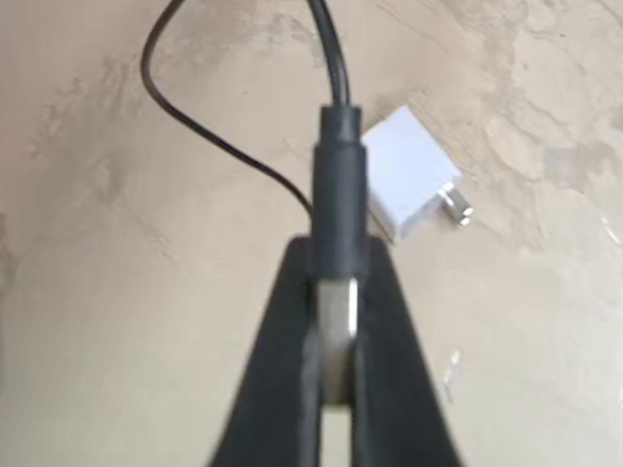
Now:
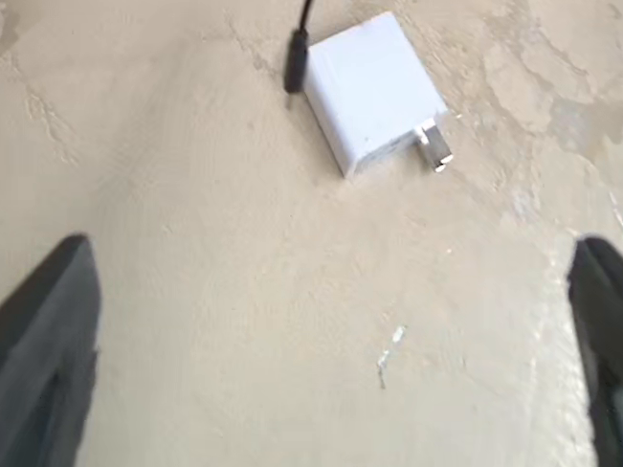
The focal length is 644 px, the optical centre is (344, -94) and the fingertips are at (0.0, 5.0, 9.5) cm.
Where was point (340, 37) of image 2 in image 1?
[371, 133]
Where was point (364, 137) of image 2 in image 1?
[401, 207]
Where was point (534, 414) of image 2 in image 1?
[571, 399]
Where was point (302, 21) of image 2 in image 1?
[338, 127]
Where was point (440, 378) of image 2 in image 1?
[494, 385]
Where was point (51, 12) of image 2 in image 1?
[145, 159]
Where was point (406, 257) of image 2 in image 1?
[451, 296]
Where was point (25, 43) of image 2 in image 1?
[130, 188]
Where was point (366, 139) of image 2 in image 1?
[403, 208]
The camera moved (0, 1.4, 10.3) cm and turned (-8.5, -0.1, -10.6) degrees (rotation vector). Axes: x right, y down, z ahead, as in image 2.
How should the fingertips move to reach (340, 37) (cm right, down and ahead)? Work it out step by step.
Same point in image 1: (371, 133)
Lens distortion: small
Corrected for the turn = (371, 133) rotated by (8.5, 0.1, 10.6) degrees = (339, 32)
Disparity in y = 32 - 37 = -5 px, too small to triangulate
Estimated depth: about 29.2 cm
Right of the camera: about -0.2 cm
Down from the camera: about 5.6 cm
Offset = (right, down, depth) - fingertips = (-0.2, 5.6, 29.2) - (0.0, 5.0, 9.5) = (-0.2, 0.6, 19.7) cm
Between the fingers? no
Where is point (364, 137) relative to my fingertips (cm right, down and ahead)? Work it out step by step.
Same point in image 1: (401, 207)
Lens distortion: small, but non-square pixels can throw off triangulation
Estimated depth: about 26.9 cm
Right of the camera: about 0.8 cm
Down from the camera: about 9.1 cm
Offset = (right, down, depth) - fingertips = (0.8, 9.1, 26.9) - (0.0, 5.0, 9.5) = (0.8, 4.1, 17.4) cm
Between the fingers? no
